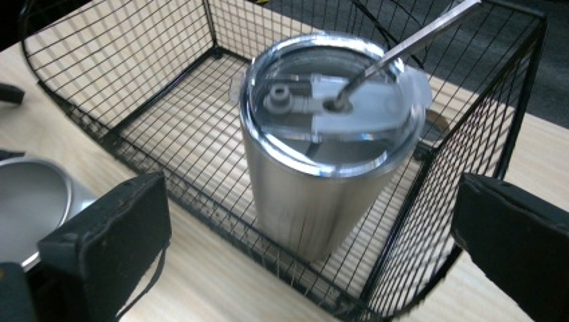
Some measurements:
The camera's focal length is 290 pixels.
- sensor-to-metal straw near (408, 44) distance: 4.7 in
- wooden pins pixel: not visible
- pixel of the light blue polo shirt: not in frame
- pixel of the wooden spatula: not in view
